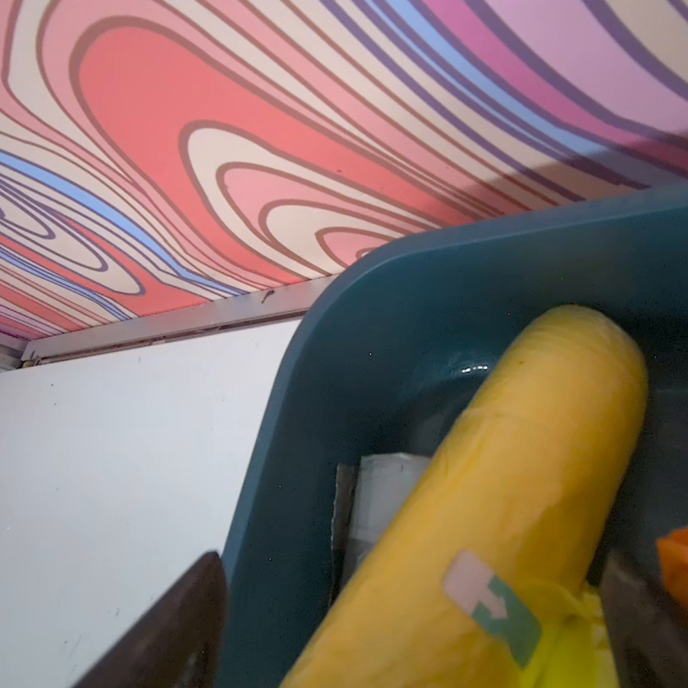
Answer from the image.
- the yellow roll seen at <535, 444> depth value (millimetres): 131
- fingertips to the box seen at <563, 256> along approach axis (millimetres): 74
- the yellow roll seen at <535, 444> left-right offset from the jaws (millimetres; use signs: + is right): 34
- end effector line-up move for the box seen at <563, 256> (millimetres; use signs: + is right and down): [45, -38]
